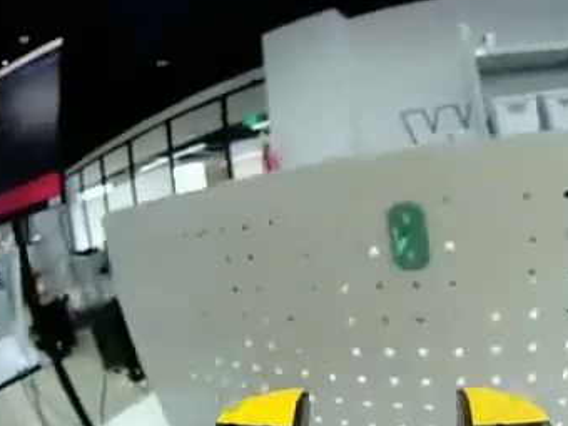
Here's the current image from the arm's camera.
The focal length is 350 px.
Q: Depth check: which is nearer the camera, pixel <333, 102> or pixel <470, 253>?
A: pixel <470, 253>
Q: When you look at this picture and think about how far things are from the camera, which would you say is nearer, pixel <234, 238> or pixel <476, 29>?
A: pixel <234, 238>
Q: Camera distance of pixel <368, 191> in m? Round it. Just the number.
A: 0.2
